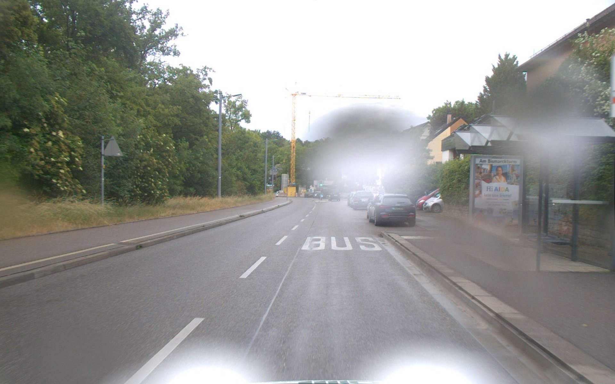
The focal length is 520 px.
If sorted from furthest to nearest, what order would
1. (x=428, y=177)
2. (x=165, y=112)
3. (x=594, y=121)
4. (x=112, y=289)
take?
(x=428, y=177)
(x=165, y=112)
(x=594, y=121)
(x=112, y=289)

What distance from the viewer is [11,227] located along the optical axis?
13.4 meters

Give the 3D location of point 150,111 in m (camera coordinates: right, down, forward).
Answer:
(-11.09, -5.05, 35.45)

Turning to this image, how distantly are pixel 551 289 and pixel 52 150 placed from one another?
647 inches

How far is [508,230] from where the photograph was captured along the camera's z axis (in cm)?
1297

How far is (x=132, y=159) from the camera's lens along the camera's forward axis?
1066 inches

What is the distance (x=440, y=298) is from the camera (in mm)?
7500

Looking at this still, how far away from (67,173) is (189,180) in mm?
23114

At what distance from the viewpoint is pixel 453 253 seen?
1152 cm

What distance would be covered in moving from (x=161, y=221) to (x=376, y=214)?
32.0 ft

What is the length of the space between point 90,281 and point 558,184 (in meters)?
12.9

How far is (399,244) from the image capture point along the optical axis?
1420cm

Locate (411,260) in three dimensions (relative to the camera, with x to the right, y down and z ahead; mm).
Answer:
(2255, 1549, 11792)

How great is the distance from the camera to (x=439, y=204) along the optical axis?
36150 millimetres

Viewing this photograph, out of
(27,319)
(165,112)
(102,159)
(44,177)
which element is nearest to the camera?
(27,319)

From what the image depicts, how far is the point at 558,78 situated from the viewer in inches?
665

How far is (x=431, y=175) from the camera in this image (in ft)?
151

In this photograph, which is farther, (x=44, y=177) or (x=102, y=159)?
(x=102, y=159)

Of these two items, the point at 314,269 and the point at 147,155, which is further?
the point at 147,155

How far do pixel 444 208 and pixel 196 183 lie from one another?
66.6ft

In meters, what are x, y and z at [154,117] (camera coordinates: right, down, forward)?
(-11.05, -4.77, 36.06)

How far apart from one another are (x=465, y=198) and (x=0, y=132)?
20575mm

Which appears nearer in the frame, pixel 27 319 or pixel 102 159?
pixel 27 319
